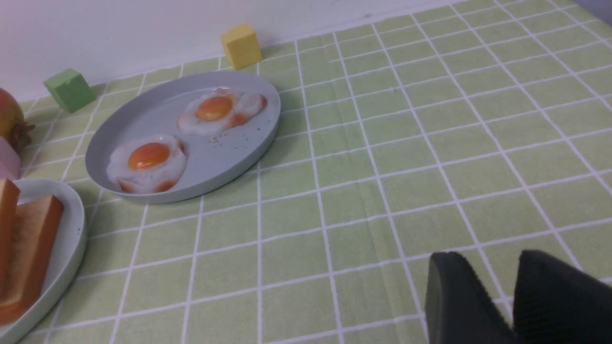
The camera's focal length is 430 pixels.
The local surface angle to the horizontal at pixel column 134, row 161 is 12 deg.
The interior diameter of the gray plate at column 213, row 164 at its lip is 18 cm.
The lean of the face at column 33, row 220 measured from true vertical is 87 deg.
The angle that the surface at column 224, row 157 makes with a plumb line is 89 deg.
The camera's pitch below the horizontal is 41 deg.
